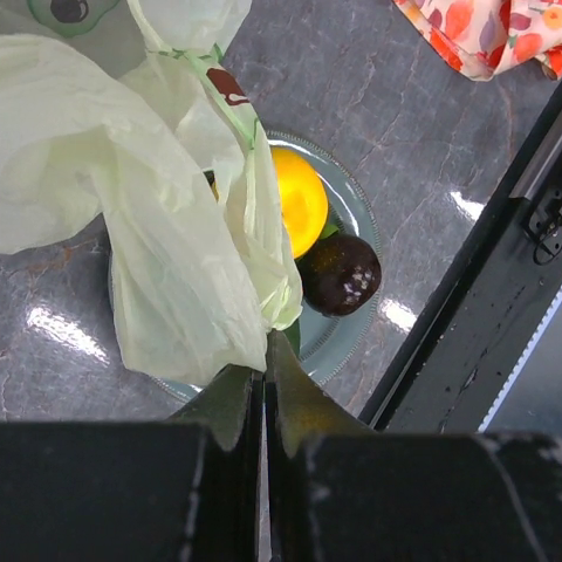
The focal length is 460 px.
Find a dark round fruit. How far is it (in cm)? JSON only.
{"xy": [340, 269], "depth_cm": 32.8}
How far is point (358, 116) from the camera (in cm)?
38.2
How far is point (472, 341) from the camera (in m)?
0.475
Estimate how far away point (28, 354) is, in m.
0.316
